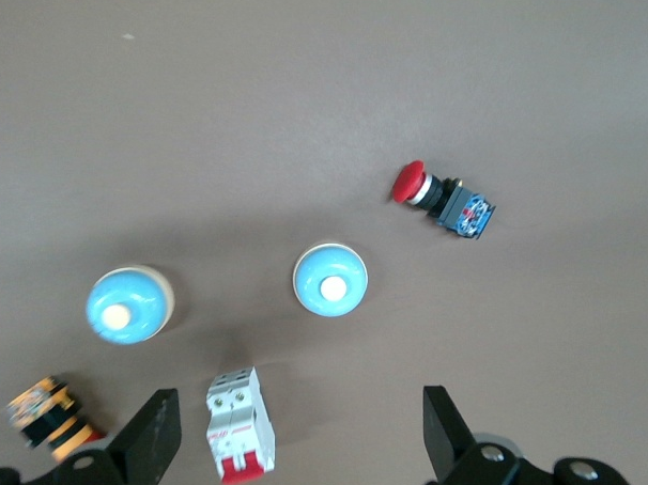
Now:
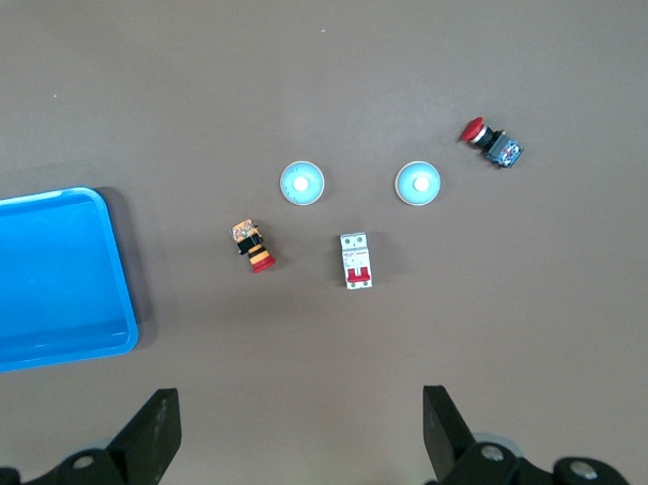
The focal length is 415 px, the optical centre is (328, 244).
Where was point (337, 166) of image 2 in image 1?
[190, 265]
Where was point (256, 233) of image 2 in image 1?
[58, 403]
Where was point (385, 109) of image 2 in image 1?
[259, 161]
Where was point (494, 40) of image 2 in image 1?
[424, 30]
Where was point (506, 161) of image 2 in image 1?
[470, 230]
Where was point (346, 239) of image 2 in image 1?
[217, 400]
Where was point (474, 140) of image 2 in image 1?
[414, 200]
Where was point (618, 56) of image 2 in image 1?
[617, 43]
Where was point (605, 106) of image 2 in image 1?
[607, 122]
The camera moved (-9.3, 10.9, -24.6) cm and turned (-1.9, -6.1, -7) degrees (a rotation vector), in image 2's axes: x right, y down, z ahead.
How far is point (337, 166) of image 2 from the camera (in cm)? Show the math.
Same point in image 1: (190, 265)
Lens distortion: small
Corrected for the turn = (190, 265) rotated by (1.9, 6.1, 7) degrees = (237, 237)
Disparity in x = 237 - 337 = -100 px
Pixels from centre = 237 - 328 = -91 px
Depth = (focal length * move right - pixels from centre * move ahead) / disparity = (415 * (-9.3) - (-91) * (-24.6)) / (-100) = (-3859.5 - 2238.6) / (-100) = -6098.1 / (-100) = 61.0 cm
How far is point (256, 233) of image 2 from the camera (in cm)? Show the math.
Same point in image 1: (58, 403)
Lens distortion: small
Corrected for the turn = (58, 403) rotated by (1.9, 6.1, 7) degrees = (104, 349)
Disparity in x = 104 - 256 = -152 px
Pixels from centre = 104 - 328 = -224 px
Depth = (focal length * move right - pixels from centre * move ahead) / disparity = (415 * (-9.3) - (-224) * (-24.6)) / (-152) = (-3859.5 - 5510.4) / (-152) = -9369.9 / (-152) = 61.6 cm
